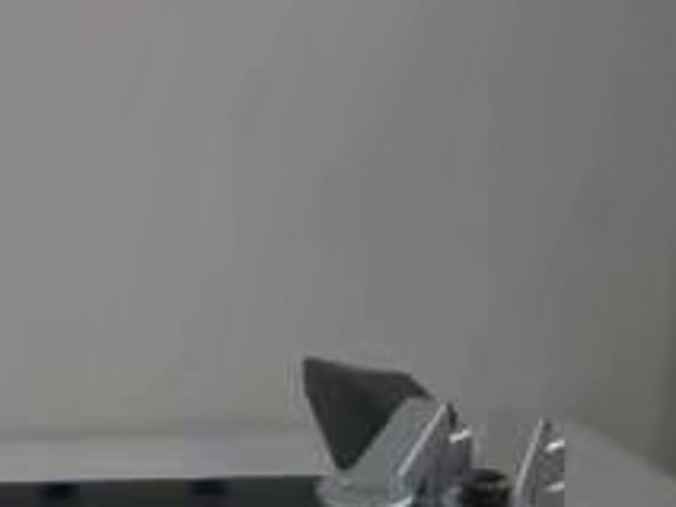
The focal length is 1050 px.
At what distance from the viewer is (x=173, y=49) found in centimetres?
53.3

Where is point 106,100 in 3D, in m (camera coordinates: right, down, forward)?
(-0.117, -0.078, 0.525)

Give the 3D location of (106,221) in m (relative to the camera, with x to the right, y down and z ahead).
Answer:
(-0.119, -0.016, 0.536)

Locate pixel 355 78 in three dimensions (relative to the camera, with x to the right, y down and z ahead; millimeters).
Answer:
(8, -94, 572)

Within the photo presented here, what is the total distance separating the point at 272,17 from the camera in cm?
55.0

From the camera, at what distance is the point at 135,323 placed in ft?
1.81

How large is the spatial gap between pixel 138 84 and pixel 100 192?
0.195 ft

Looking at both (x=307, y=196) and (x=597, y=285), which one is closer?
(x=307, y=196)

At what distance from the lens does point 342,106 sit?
572 mm

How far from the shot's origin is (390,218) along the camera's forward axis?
59.3cm

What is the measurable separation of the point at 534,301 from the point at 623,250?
0.197ft

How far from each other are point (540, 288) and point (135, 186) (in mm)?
238

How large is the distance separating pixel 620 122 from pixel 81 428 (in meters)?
0.34

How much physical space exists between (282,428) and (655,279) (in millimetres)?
233

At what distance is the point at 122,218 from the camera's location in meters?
0.54

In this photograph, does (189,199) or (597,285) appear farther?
(597,285)

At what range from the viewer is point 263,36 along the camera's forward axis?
549mm

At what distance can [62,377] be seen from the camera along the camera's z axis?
542 mm

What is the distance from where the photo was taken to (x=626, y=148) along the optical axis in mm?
638

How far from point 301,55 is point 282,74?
1.4cm
